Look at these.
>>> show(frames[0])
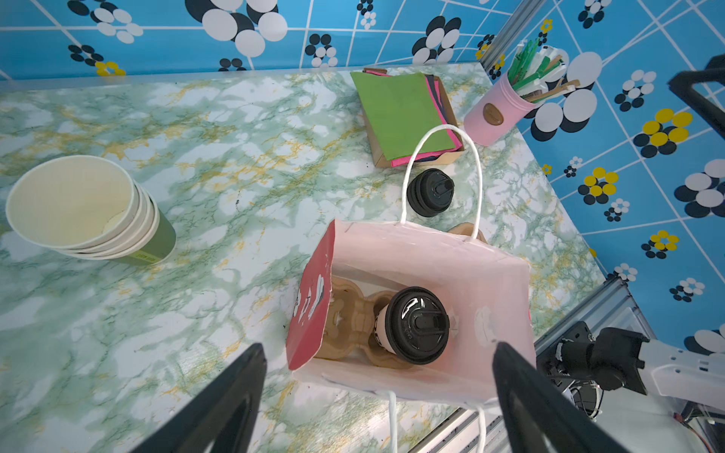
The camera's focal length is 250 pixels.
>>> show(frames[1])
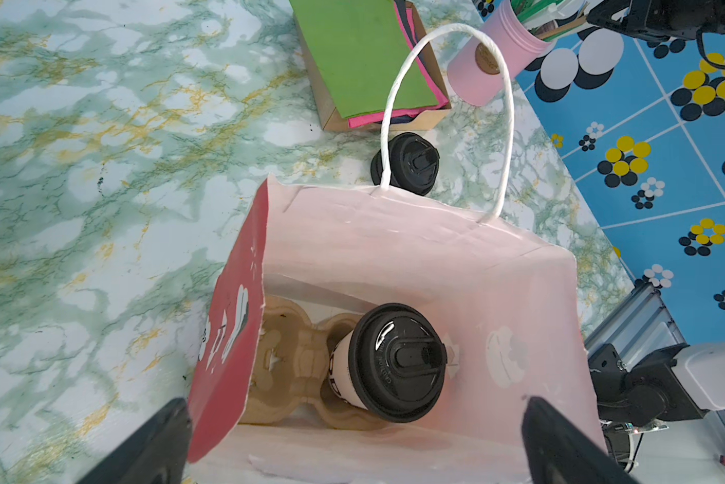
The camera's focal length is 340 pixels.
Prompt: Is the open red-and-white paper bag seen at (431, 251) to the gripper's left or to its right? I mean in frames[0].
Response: right

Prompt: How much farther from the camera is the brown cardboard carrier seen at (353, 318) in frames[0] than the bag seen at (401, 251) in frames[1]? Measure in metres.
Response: 0.136 m

